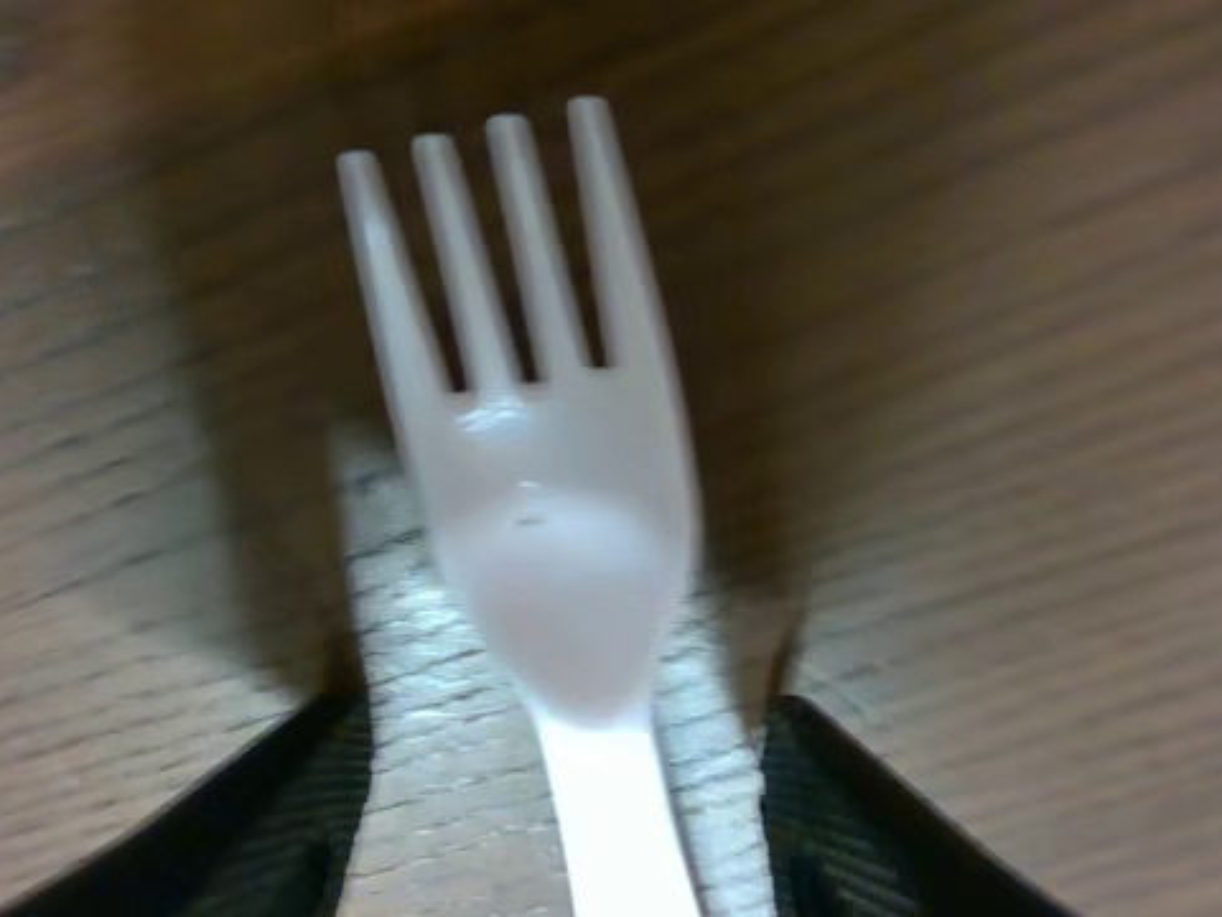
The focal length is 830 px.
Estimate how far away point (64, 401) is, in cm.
7.6
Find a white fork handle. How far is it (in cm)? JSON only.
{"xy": [622, 841], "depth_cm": 10.8}
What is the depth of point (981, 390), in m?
0.079
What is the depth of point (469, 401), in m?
0.077
